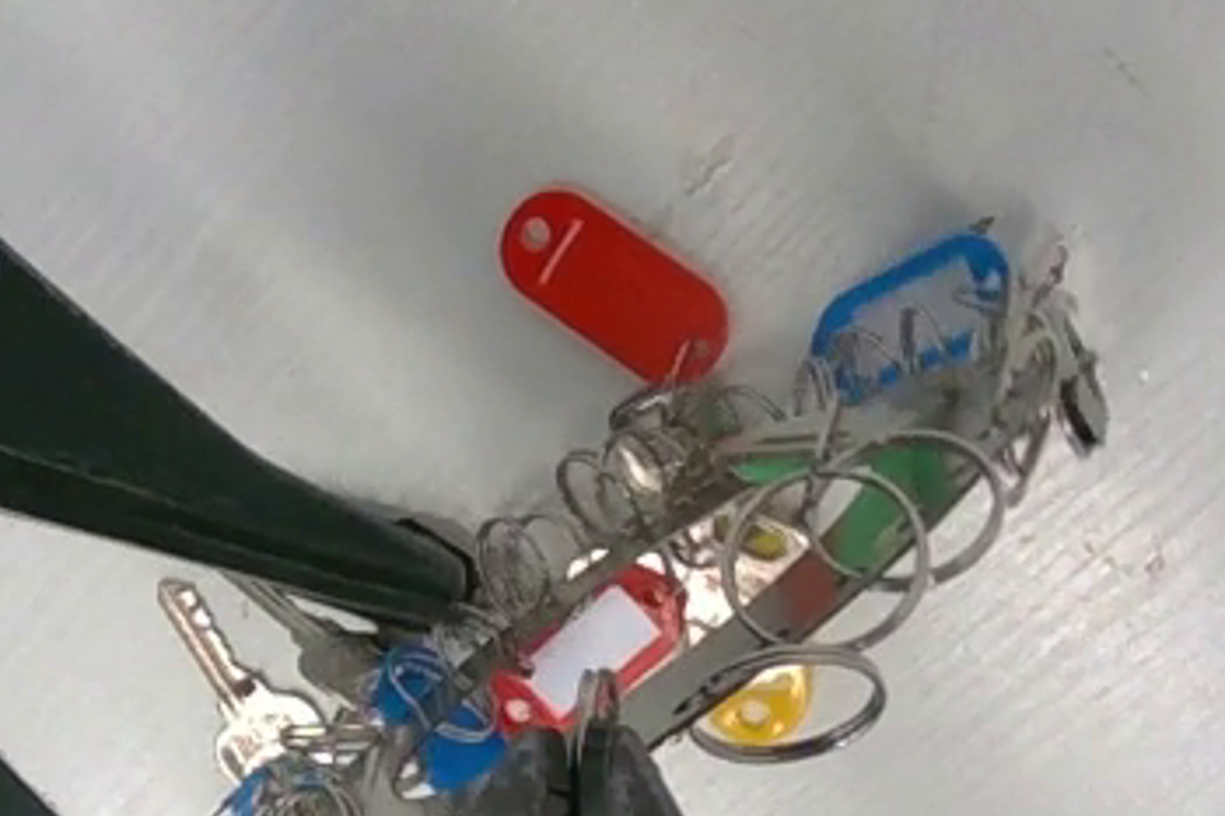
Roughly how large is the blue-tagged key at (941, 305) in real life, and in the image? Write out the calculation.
True span ≈ 3.6 cm
Endpoints: (827, 363), (1008, 272)
Span in pixels = √((1008 - 827)² + (363 - 272)²) = 203 px
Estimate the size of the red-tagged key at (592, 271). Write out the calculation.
True span ≈ 4.8 cm
Endpoints: (514, 215), (716, 361)
Span in pixels = √((716 - 514)² + (361 - 215)²) = 249 px
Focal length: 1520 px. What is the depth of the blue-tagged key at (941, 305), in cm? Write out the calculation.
Distance = focal length × true span / span in pixels = 1520 × 3.6 / 203 = 27.0 cm
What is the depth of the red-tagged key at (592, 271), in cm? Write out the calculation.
Distance = focal length × true span / span in pixels = 1520 × 4.8 / 249 = 29.3 cm
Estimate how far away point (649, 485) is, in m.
0.297
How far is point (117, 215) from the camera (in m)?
0.308
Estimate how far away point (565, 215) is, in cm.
28.9
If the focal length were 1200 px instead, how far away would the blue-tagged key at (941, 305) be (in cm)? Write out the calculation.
Distance = focal length × true span / span in pixels = 1200 × 3.6 / 203 = 21.3 cm
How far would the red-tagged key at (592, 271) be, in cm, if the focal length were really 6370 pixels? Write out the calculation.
Distance = focal length × true span / span in pixels = 6370 × 4.8 / 249 = 122.8 cm
